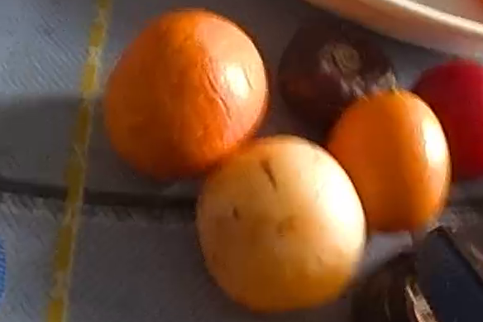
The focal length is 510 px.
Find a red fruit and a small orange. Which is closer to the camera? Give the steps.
Red fruit: pixel (473, 104), depth ≈ 14.4 cm
Small orange: pixel (188, 86), depth ≈ 12.2 cm
Compare the depths: 12.2 < 14.4
Closer: small orange
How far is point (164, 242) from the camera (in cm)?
13.7
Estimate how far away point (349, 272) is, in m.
0.115
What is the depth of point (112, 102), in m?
0.129
